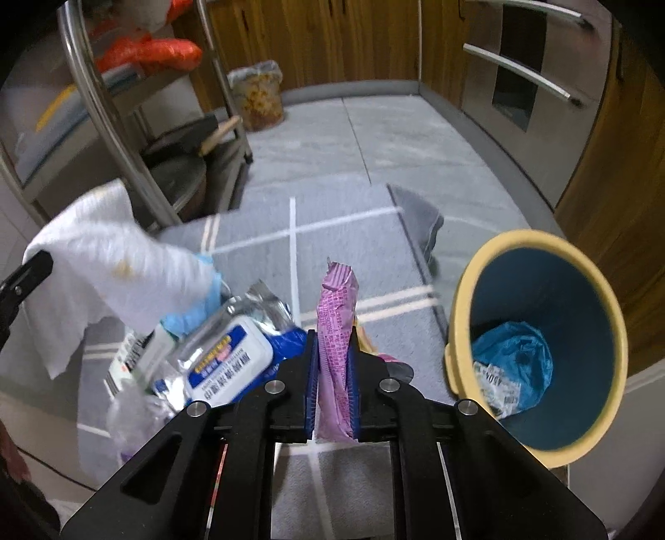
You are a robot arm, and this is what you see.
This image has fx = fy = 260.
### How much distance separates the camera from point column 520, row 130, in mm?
490

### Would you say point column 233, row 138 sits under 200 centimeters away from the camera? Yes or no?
yes

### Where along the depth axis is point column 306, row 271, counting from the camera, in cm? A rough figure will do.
28

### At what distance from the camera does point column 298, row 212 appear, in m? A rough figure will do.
0.33

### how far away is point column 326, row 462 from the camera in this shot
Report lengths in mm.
173

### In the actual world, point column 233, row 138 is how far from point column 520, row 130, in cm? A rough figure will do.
92

